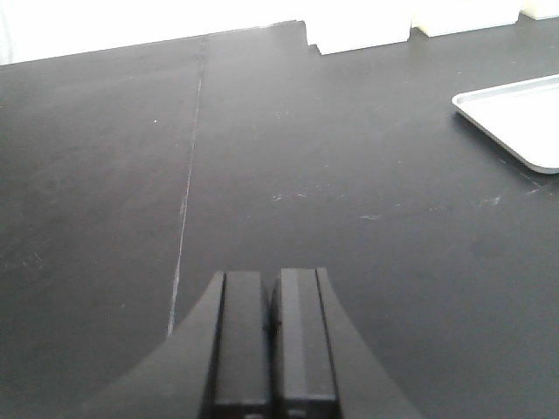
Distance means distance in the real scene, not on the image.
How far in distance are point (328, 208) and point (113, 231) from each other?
17.5 cm

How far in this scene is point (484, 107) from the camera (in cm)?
42.7

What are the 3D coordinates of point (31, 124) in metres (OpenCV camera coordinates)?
(-0.308, -0.086, 0.548)

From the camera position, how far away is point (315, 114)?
47.1 centimetres

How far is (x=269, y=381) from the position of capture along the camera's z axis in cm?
7.7

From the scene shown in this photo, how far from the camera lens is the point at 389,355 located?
0.230 metres

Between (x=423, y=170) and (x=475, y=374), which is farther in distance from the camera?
(x=423, y=170)

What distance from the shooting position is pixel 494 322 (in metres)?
0.239

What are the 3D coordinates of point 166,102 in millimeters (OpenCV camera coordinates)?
(-136, -116, 553)

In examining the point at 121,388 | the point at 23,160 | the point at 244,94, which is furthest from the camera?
the point at 244,94

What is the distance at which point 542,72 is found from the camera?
1.582ft

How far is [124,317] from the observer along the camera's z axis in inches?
10.74

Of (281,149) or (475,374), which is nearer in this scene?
(475,374)

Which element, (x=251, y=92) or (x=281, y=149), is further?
(x=251, y=92)

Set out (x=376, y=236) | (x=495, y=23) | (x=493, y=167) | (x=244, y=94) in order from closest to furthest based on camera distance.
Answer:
1. (x=376, y=236)
2. (x=493, y=167)
3. (x=244, y=94)
4. (x=495, y=23)

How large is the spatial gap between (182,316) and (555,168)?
0.297 meters

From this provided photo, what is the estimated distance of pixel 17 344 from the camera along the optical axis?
0.264 metres

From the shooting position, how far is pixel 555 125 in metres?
0.384

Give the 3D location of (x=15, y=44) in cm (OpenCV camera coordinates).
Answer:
(-46.1, -26.6, 76.9)

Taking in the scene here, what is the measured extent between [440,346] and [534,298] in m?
0.067

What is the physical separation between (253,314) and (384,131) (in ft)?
1.173

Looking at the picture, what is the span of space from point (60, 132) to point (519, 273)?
494mm

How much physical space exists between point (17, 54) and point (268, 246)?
71.9 centimetres
